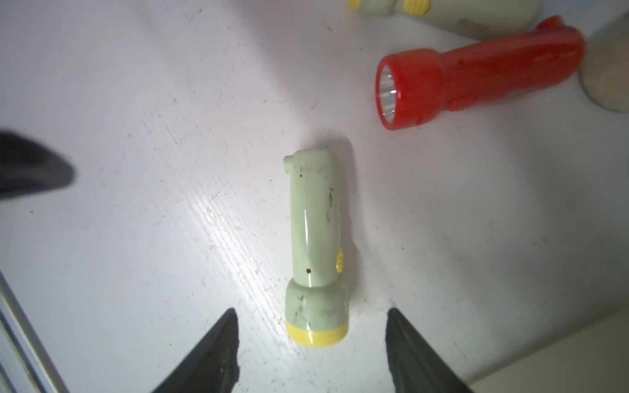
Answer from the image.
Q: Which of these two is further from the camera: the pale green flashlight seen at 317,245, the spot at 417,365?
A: Looks like the pale green flashlight seen at 317,245.
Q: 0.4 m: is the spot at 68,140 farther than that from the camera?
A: no
